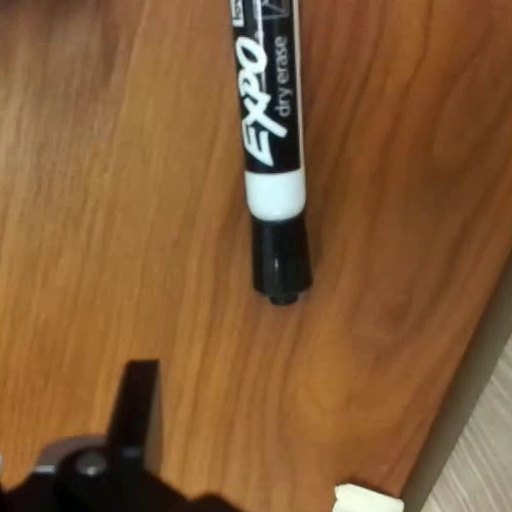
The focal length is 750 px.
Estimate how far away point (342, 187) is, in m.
0.217
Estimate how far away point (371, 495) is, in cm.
26.4
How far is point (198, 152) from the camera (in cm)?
21.3
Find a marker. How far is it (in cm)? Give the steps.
Location: (271, 113)
Endpoints: (242, 117), (301, 114)
Apparent size = √((301 − 242)² + (117 − 114)²) = 59 px
Real size ≈ 1.6 cm
Depth = focal length × real size ÷ apparent size = 750 × 1.6 ÷ 59 = 20.3 cm
